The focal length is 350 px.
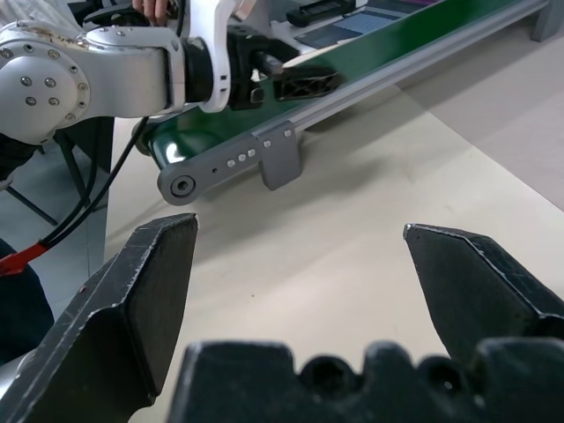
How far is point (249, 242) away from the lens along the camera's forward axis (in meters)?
0.309

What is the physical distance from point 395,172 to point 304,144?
107mm

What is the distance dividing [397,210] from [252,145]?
0.139 metres

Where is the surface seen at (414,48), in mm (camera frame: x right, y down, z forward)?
(148, -173, 372)

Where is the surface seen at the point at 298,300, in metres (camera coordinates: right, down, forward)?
(0.016, 0.067, 0.261)

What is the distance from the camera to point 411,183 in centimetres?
32.5

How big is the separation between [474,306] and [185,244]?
0.068 meters

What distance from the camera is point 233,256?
0.301m

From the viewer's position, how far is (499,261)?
2.70 inches

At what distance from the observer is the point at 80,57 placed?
21.4 cm

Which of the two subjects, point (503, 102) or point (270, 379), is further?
point (503, 102)

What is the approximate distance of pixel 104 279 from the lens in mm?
62

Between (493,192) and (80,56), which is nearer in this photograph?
(80,56)

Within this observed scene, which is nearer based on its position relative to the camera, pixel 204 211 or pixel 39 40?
pixel 39 40

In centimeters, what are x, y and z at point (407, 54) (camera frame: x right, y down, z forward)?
(13.9, -16.6, 36.8)

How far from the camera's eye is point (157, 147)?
0.324 m

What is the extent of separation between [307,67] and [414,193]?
0.480 feet

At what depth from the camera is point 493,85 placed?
0.413 meters

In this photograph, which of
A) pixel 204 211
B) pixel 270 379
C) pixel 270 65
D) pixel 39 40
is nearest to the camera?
pixel 270 379

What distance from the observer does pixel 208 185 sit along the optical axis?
0.306 meters

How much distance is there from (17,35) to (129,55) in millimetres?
60

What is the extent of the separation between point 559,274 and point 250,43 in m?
0.278

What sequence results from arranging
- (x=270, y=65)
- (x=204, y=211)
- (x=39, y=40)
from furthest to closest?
(x=204, y=211) → (x=270, y=65) → (x=39, y=40)
